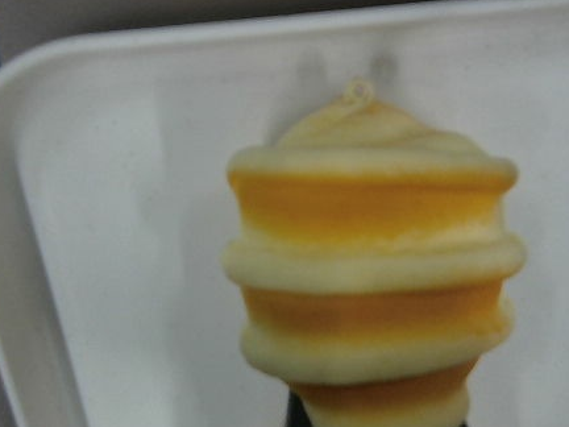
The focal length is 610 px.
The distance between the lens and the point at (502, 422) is 17 cm.
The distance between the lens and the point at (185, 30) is 13 cm.
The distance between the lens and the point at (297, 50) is 13 cm.
